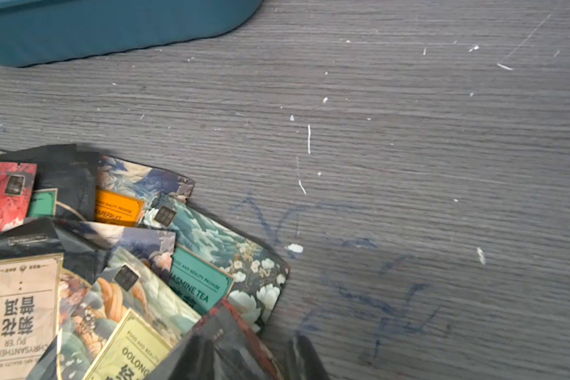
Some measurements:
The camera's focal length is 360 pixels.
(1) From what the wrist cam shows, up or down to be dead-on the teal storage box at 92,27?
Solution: up
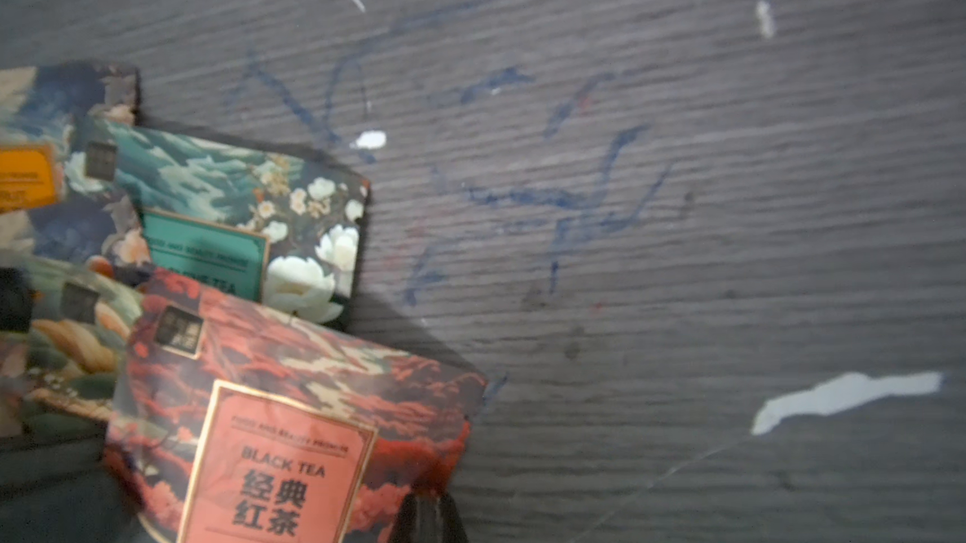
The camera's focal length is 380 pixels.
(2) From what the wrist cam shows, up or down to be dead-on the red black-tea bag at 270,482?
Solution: up
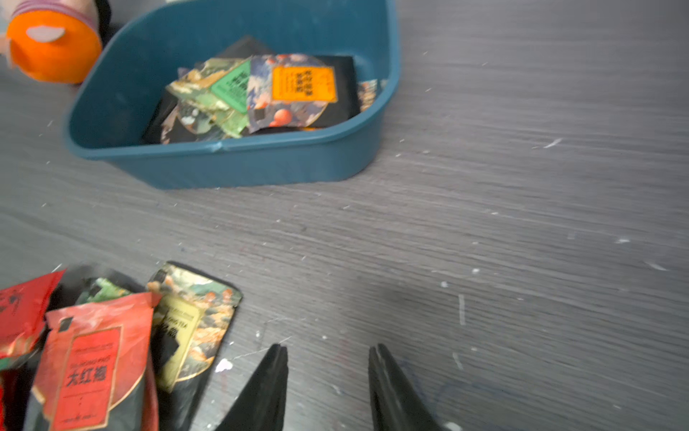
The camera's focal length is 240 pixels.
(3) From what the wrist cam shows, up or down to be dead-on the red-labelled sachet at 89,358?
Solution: down
